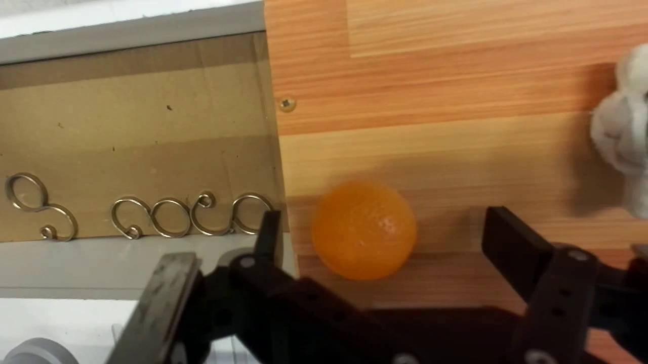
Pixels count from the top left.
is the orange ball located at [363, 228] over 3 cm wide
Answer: Yes.
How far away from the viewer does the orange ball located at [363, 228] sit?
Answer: Approximately 146 mm.
